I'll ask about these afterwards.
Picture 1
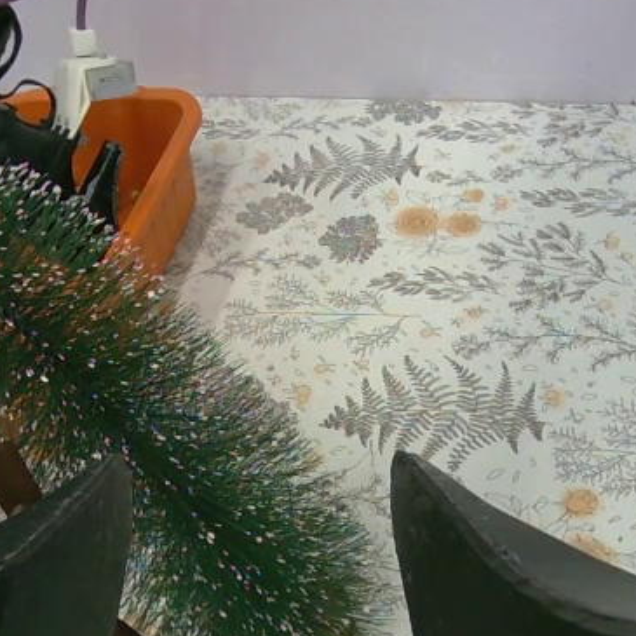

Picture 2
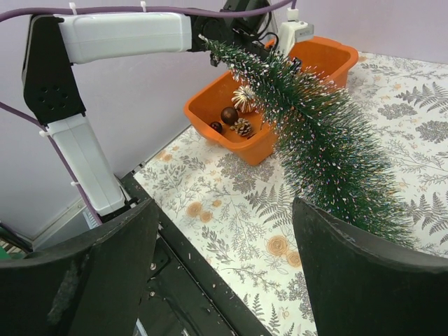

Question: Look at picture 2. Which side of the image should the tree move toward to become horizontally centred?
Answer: left

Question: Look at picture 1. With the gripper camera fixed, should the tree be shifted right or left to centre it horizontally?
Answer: right

